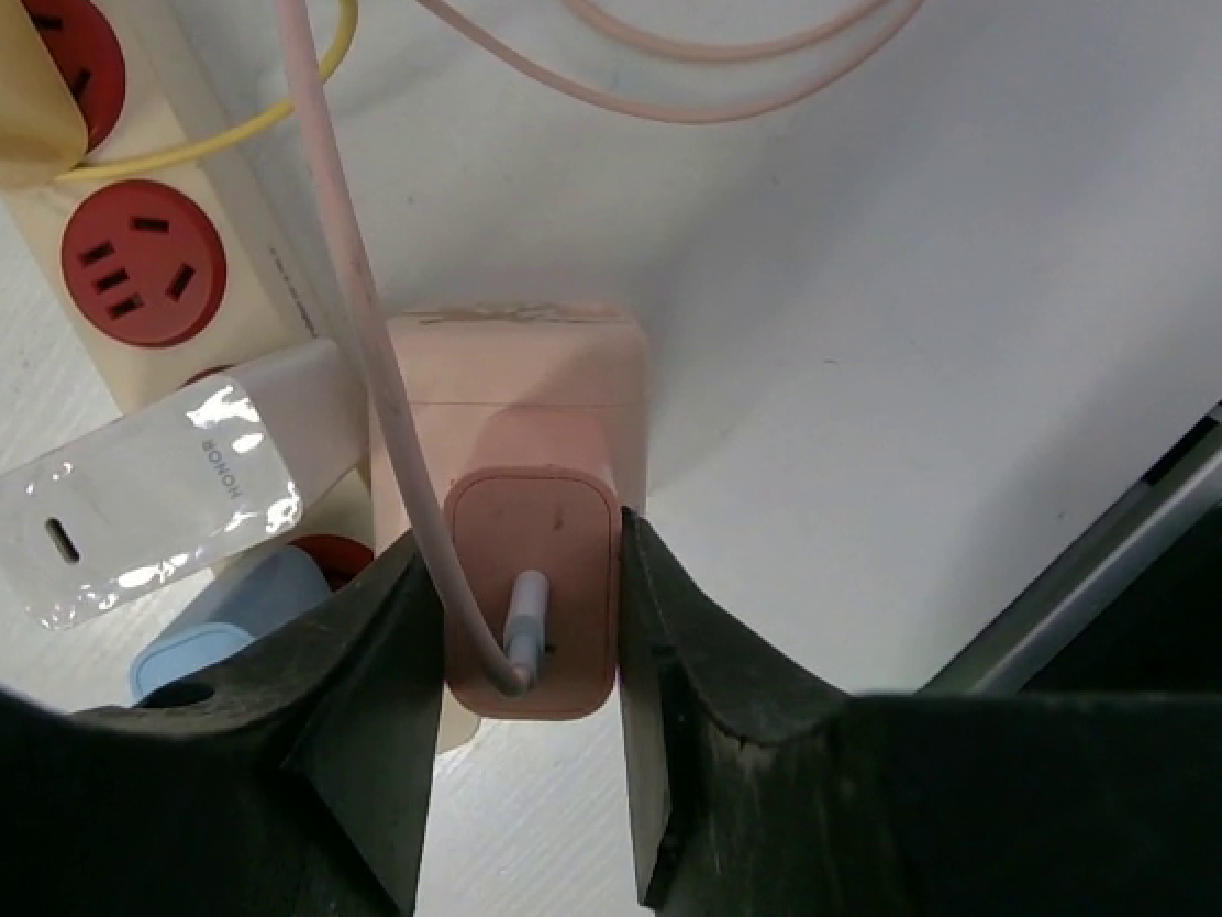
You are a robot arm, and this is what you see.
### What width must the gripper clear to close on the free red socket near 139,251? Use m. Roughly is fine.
0.04

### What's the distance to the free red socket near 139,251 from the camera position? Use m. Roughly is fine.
0.19

